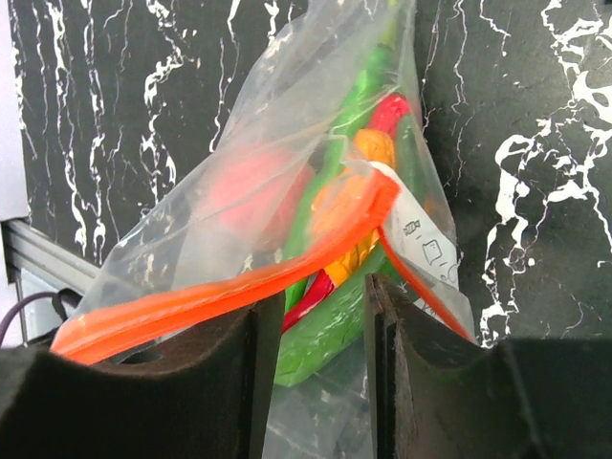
Camera-to-point at (431, 267) range (millimetres)? No need to be exact.
=> roughly 177 millimetres
Check which of the point at (405, 376) and the point at (354, 382) is farther from the camera.
=> the point at (354, 382)
The point at (582, 94) is less than 100 millimetres from camera, true? Reply YES or NO.
=> NO
Find the depth of the point at (483, 22). In millimetres, please. No need to be exact.
=> roughly 224 millimetres
Which is the closer of the two, the point at (289, 22) or the point at (148, 353)?
=> the point at (148, 353)
Measure how far the point at (582, 94) and the point at (431, 267) are from each other. In millimetres, please. No need to be exact.
=> roughly 127 millimetres
how far is the point at (405, 376) from the point at (483, 22) in real life
In millimetres, please. No need to be exact.
=> roughly 227 millimetres
